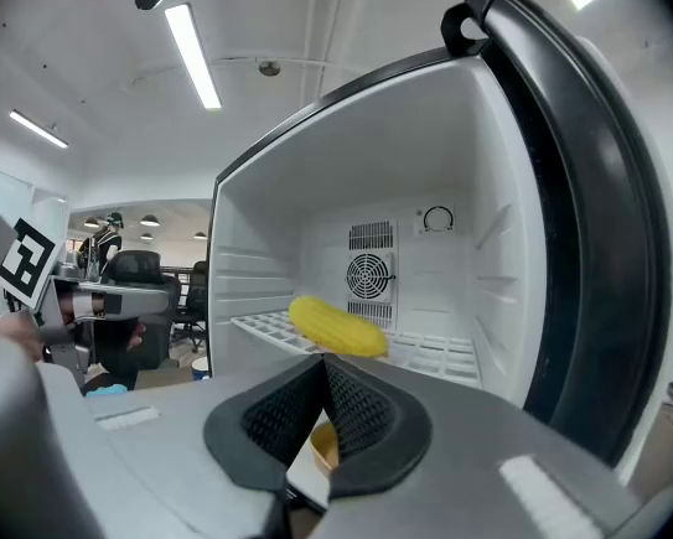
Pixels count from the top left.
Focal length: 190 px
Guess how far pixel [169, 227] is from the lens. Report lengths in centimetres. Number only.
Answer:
308.9
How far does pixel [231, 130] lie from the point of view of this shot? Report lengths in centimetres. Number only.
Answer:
202.4
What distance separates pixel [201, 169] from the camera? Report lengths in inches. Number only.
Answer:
87.8
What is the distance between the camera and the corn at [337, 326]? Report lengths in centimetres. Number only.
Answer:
20.2
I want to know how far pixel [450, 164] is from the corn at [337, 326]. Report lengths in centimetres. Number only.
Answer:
23.3
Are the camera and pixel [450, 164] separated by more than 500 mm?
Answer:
No
